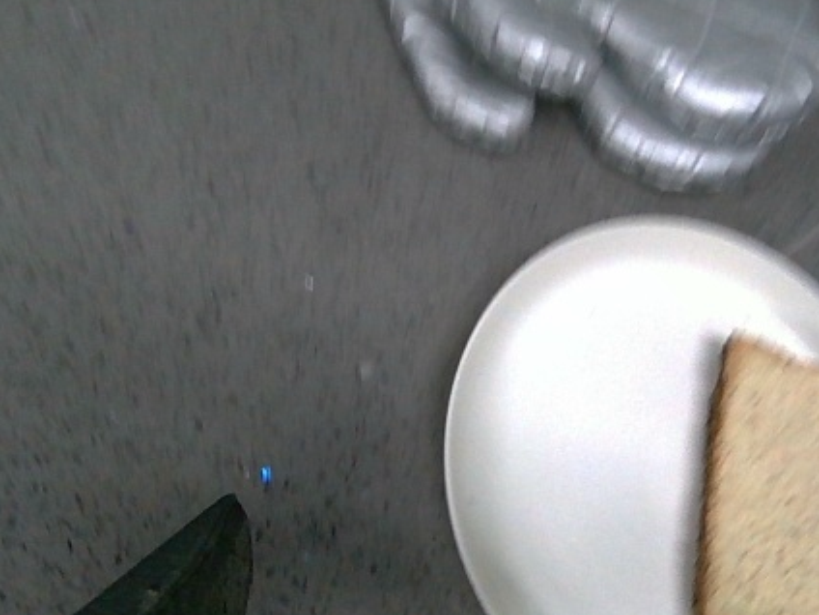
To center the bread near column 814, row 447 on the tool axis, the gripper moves 11.1 centimeters to the right and 9.9 centimeters down.
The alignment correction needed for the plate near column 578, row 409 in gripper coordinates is 2.2 centimeters to the right and 8.5 centimeters down.
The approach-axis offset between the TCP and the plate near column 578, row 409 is 16.1 centimeters.
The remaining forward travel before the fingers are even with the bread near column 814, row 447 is 15.6 centimeters.
